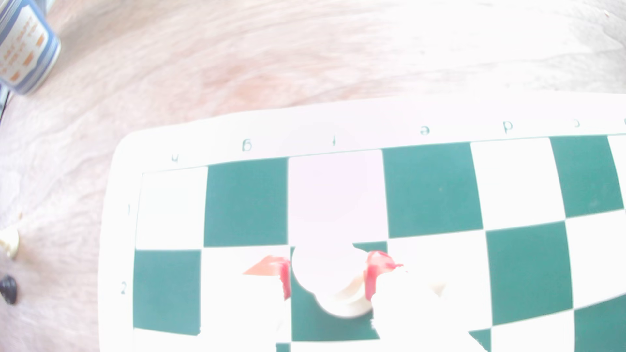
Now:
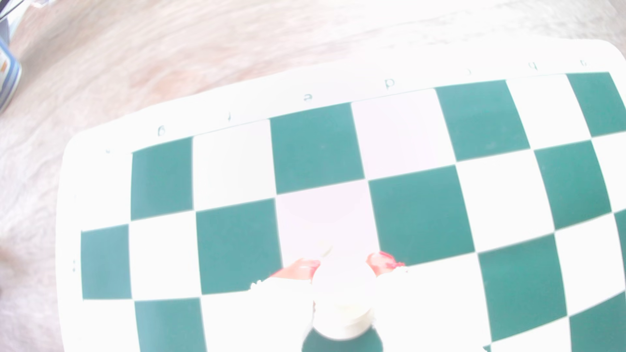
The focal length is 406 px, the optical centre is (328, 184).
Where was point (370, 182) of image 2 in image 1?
[487, 233]
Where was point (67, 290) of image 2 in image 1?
[112, 313]
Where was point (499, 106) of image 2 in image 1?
[601, 162]
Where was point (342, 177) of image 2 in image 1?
[460, 225]
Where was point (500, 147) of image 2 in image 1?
[601, 205]
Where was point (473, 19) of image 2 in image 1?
[578, 65]
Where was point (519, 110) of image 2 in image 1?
[616, 168]
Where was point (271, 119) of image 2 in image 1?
[383, 150]
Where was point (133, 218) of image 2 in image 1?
[207, 244]
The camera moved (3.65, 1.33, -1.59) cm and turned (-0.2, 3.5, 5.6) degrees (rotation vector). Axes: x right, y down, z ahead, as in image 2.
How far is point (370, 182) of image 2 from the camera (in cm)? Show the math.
Same point in image 1: (487, 233)
Lens distortion: too large to triangulate
Depth ~ 16.1 cm
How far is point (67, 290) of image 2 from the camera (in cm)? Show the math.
Same point in image 1: (112, 313)
Lens distortion: too large to triangulate
Depth ~ 16.4 cm
